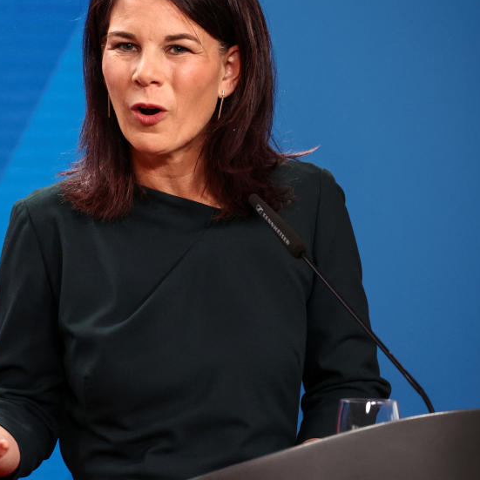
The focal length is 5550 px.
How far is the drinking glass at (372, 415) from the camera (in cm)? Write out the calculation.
Opposite edges: (337, 417), (397, 403)
True size across the line of sight ≈ 6.3 cm
Size in the image = sqrt((397 - 337)^2 + (417 - 403)^2) = 62 px
Distance from the camera = focal length * true size / size in the image = 5550 * 6.3 / 62 = 564.0 cm
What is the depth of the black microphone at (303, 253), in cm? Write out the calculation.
Opposite edges: (252, 194), (434, 411)
True size across the line of sight ≈ 29.6 cm
Size in the image = sqrt((434 - 252)^2 + (411 - 194)^2) = 283 px
Distance from the camera = focal length * true size / size in the image = 5550 * 29.6 / 283 = 580.5 cm
